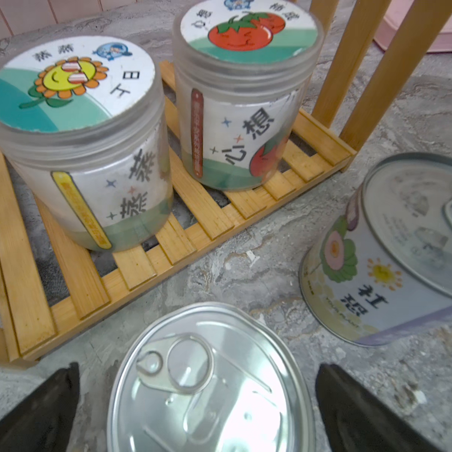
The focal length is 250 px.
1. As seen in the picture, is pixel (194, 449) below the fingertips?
yes
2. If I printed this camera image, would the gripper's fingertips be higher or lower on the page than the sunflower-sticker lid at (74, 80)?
lower
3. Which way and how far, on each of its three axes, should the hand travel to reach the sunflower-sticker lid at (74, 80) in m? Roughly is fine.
0.05 meters to the left, 0.09 meters up, 0.07 meters forward
